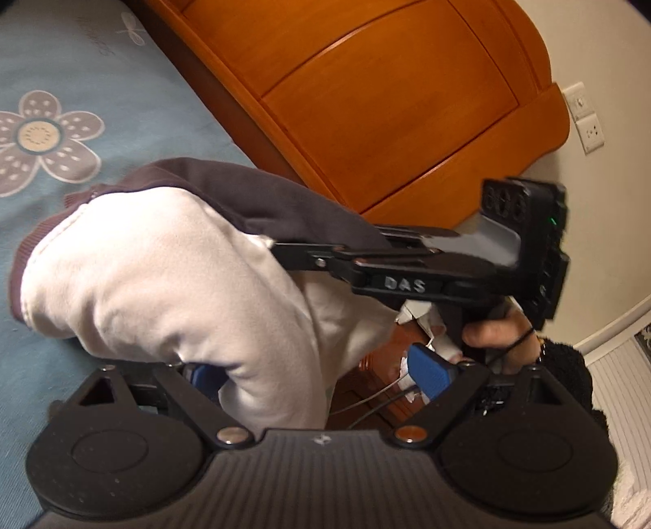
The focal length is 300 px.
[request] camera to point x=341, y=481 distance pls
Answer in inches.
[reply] Looks like 1.7 inches.
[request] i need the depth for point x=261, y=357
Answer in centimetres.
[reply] Close to 11.3 centimetres.
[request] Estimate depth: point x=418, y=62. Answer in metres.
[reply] It's 0.392 metres away.
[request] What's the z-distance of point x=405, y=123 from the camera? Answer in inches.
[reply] Maybe 17.2 inches.
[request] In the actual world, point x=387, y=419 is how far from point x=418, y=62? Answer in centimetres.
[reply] They're about 60.2 centimetres apart.
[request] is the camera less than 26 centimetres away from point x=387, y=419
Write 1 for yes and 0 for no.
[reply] 0
